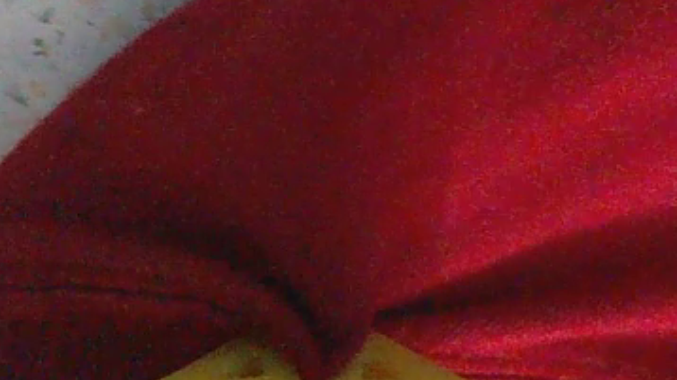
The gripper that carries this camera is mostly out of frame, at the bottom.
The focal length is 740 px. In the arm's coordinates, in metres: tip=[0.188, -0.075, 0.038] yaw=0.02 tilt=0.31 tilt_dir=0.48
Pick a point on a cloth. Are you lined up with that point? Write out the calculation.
Cloth: pixel (549, 116)
Spot straight below the gripper: (293, 331)
Gap right in the picture ≈ 0.042 m
Gap up in the picture ≈ 0.024 m
Picture right, in the arm's axes = (cos(yaw), sin(yaw)) = (cos(0.02), sin(0.02)) = (1.000, 0.020)
Picture up, in the arm's axes = (-sin(yaw), cos(yaw)) = (-0.020, 1.000)
Move = gap right × picture right + gap up × picture up = 0.042 × (1.000, 0.020) + 0.024 × (-0.020, 1.000) = (0.042, 0.025) m
New position = tip + move = (0.188, -0.075) + (0.042, 0.025) = (0.230, -0.050) m
Length of the move = √(0.042² + 0.025²) = 0.049 m
Lined up (within 0.02 m)? 0.049 ≥ 0.02, so no
